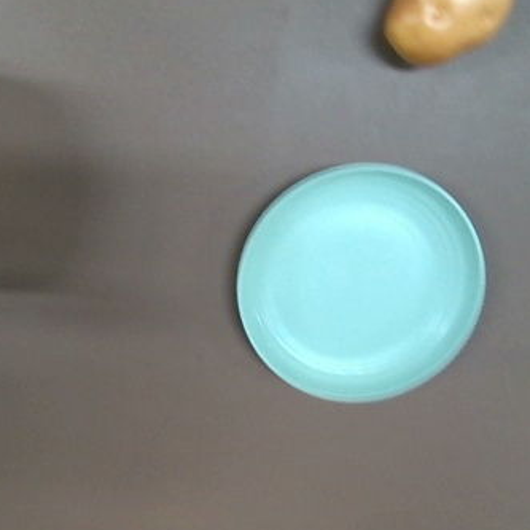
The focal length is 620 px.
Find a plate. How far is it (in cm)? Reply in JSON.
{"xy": [360, 266], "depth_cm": 50.8}
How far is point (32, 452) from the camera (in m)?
0.602
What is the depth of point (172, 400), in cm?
57.2
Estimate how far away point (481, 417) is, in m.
0.556
